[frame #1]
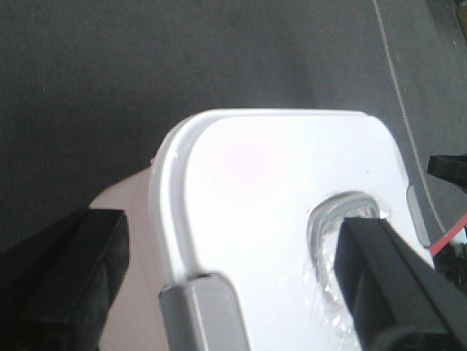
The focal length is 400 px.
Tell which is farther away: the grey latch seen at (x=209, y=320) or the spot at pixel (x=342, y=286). grey latch seen at (x=209, y=320)
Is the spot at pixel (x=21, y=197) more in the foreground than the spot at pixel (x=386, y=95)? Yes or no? Yes
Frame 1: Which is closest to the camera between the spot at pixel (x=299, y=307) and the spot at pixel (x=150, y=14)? spot at pixel (x=299, y=307)
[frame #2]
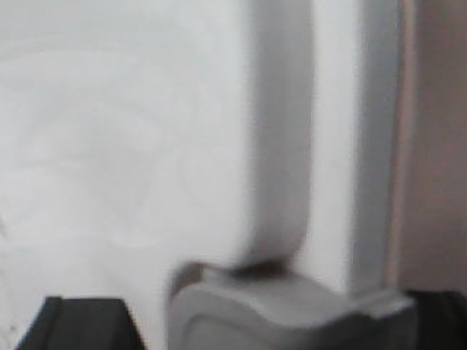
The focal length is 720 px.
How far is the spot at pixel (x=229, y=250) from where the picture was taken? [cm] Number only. 9.7
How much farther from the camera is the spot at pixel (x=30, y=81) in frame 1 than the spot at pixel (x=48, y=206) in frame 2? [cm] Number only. 20.3
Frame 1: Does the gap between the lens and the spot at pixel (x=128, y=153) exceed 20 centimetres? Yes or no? Yes
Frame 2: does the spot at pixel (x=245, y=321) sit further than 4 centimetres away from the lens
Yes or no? Yes
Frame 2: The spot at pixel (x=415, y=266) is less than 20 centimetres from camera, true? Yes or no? Yes
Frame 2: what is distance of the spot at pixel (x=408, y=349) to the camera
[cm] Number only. 9.3
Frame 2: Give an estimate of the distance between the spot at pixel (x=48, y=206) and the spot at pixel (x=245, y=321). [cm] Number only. 4.3
